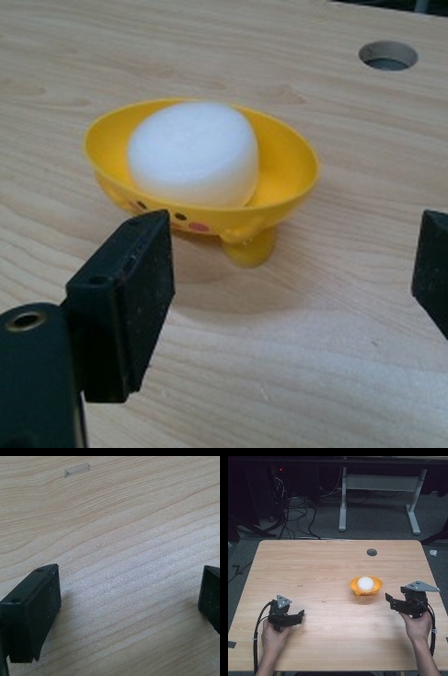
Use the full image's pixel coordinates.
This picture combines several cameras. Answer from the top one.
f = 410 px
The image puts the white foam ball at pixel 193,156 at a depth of 19 cm.
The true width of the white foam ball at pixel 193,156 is 6 cm.
